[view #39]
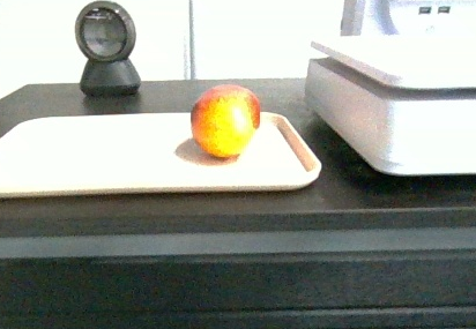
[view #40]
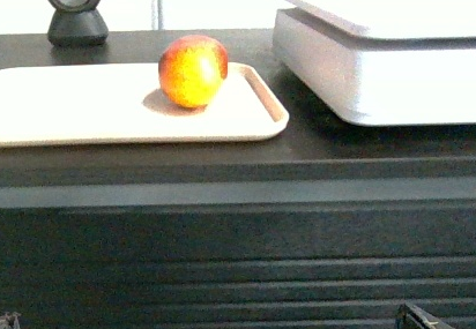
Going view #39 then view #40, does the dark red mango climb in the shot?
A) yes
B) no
A
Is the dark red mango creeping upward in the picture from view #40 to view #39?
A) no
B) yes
A
